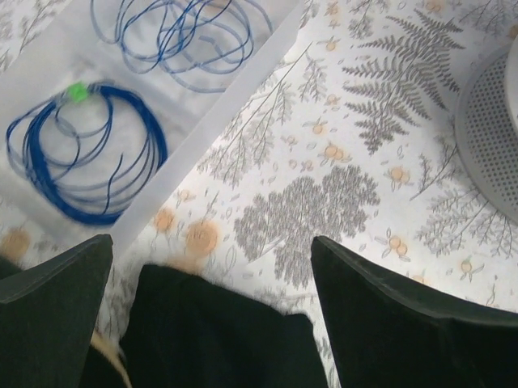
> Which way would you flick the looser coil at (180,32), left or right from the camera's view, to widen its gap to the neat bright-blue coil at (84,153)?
right
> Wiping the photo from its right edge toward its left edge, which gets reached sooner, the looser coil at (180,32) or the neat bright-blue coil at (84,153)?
the looser coil
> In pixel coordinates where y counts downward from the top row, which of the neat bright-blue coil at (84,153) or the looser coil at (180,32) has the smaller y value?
the looser coil
